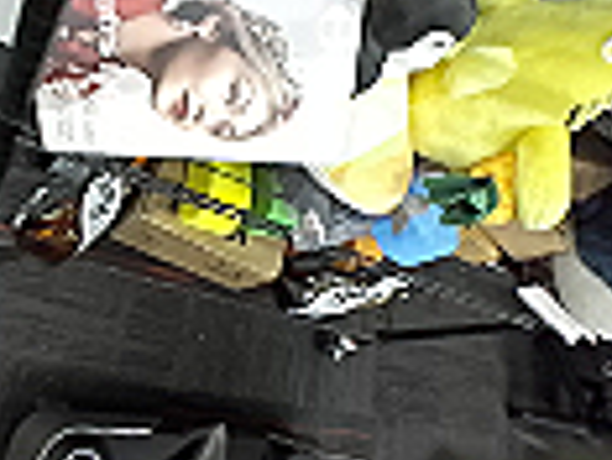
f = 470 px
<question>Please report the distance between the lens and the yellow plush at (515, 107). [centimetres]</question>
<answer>That's 46.6 centimetres.</answer>
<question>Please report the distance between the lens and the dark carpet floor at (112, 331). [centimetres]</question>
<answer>That's 96.7 centimetres.</answer>
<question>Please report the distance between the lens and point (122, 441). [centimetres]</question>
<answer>That's 66.7 centimetres.</answer>
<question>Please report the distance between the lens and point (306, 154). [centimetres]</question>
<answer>That's 43.6 centimetres.</answer>
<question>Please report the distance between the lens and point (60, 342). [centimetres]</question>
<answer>That's 89.8 centimetres.</answer>
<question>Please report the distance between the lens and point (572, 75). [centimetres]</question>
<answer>That's 43.7 centimetres.</answer>
